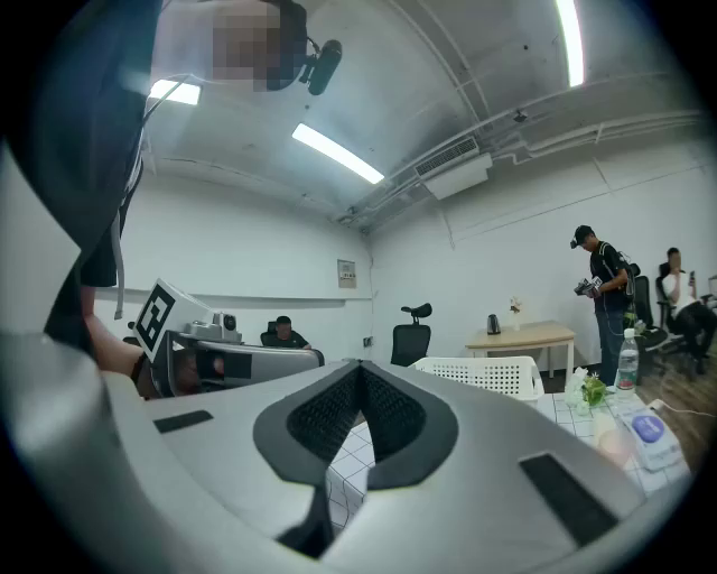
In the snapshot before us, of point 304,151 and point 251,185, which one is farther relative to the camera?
point 251,185

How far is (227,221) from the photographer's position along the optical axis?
80.99 inches

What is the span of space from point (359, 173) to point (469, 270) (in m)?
2.15

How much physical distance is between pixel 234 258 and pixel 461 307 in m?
3.46

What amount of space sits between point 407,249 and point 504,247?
5.616ft

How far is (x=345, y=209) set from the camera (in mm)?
3035

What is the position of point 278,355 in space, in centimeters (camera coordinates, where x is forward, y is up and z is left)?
(11.7, -5.7, 6.3)

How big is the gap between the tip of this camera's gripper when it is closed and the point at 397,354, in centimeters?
172.1

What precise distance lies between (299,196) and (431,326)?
320.9cm

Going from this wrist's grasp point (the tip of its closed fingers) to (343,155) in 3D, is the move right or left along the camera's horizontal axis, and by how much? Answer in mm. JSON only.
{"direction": "left", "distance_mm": 181}

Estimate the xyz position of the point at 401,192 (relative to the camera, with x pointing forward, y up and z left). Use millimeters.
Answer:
(2736, 1593, -739)

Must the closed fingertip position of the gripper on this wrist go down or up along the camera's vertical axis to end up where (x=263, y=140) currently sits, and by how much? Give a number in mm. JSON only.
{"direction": "up", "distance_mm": 1921}

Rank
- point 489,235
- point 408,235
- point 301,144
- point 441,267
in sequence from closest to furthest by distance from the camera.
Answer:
point 301,144 → point 489,235 → point 441,267 → point 408,235

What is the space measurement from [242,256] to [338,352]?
2303mm

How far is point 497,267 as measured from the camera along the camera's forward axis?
2.04 meters

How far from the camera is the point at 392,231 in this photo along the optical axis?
3.51 m

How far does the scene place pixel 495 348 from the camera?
1.23m

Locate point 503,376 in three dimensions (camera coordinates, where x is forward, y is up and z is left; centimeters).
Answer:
(37.8, -28.1, -43.1)

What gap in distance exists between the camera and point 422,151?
218.3 cm

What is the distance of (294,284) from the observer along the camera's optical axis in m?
2.65

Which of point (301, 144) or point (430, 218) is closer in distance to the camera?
point (301, 144)

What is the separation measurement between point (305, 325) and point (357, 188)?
252.4 cm

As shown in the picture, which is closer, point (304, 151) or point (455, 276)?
point (304, 151)

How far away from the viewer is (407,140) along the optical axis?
2004mm

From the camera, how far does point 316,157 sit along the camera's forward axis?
207.0 centimetres

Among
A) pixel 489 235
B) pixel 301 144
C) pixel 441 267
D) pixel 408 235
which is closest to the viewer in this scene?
pixel 301 144

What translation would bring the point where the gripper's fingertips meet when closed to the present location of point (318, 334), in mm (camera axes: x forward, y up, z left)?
(2720, -854, 706)
